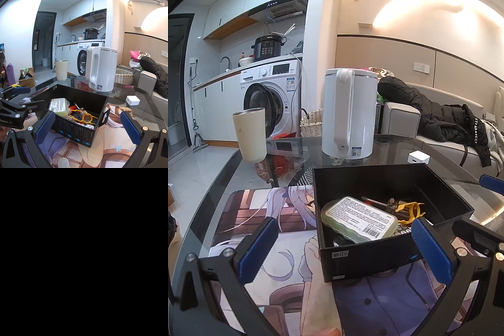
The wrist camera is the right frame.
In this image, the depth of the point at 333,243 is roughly 16.3 centimeters.
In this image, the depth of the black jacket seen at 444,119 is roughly 93.4 centimeters.
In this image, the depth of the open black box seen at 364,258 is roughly 11.7 centimeters.
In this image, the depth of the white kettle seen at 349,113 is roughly 29.6 centimeters.
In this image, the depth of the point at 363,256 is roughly 11.5 centimeters.
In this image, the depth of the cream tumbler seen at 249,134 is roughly 32.4 centimeters.
